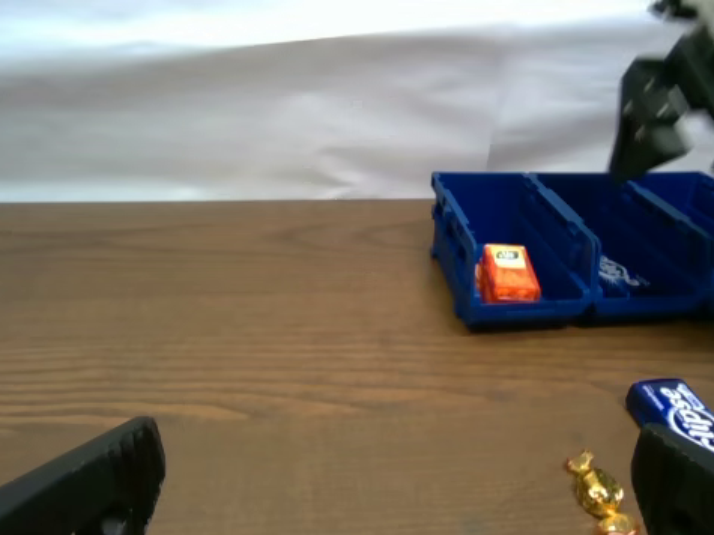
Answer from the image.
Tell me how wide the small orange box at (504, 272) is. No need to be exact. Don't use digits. Five centimetres
